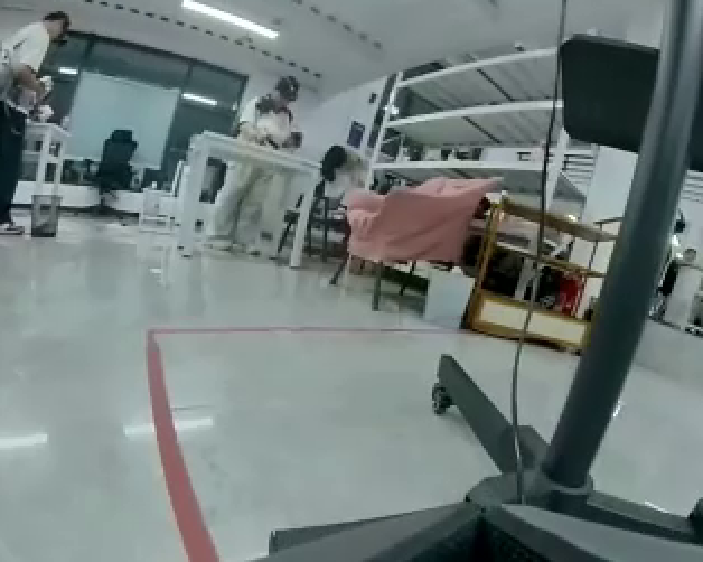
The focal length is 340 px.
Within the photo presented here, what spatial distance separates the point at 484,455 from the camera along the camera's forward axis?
1.727 ft

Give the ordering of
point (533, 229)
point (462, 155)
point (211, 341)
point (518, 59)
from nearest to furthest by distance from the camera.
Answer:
point (211, 341) → point (533, 229) → point (518, 59) → point (462, 155)

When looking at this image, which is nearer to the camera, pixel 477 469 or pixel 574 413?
pixel 574 413

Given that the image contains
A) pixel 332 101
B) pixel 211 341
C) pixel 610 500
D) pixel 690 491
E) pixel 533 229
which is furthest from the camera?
pixel 332 101

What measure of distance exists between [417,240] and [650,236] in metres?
1.578

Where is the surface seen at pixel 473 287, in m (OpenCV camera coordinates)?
(0.594, 0.022, 1.620)

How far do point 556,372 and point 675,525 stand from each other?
1091 mm

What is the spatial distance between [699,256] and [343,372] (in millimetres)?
4552

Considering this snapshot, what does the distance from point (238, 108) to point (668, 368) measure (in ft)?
21.989

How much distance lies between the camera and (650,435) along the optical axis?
63.3 centimetres

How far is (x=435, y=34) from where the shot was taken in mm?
3664

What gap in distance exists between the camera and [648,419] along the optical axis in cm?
75.1

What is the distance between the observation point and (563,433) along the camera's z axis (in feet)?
0.843

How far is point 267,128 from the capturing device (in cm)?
284.6

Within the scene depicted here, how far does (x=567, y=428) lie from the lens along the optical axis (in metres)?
0.253

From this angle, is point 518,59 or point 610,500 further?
point 518,59

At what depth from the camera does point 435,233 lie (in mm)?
1797

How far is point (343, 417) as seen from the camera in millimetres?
629

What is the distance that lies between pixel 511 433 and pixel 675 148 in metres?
0.373

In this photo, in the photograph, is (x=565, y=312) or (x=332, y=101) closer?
(x=565, y=312)

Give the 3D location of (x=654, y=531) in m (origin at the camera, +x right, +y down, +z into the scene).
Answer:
(0.287, 0.252, 0.185)

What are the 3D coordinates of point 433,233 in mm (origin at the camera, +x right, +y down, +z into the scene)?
(419, -258, 1792)

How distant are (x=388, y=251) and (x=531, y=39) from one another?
316.3 centimetres
